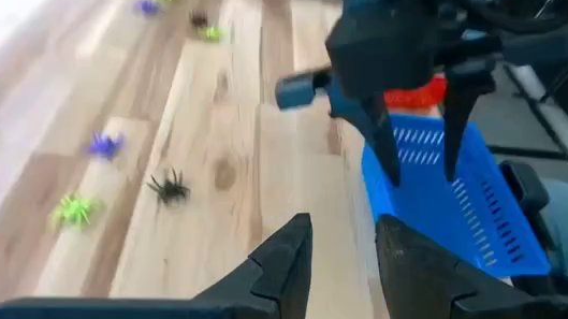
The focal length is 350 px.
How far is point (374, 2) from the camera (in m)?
0.192
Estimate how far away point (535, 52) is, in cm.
18.6
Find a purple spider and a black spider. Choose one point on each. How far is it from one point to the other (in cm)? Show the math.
Purple spider: at (104, 147), depth ≈ 29.8 cm
Black spider: at (174, 191), depth ≈ 28.7 cm
Offset in the image plane ≈ 7.5 cm
Depth offset = 29.8 − 28.7 = 1.1 cm
Total distance = √(offset in the image plane² + depth offset²) = √(7.5² + 1.1²) = 7.6 cm
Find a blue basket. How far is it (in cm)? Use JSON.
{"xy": [465, 212], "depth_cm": 32.7}
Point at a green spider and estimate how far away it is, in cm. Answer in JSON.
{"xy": [73, 212], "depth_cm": 25.6}
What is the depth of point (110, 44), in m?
0.386
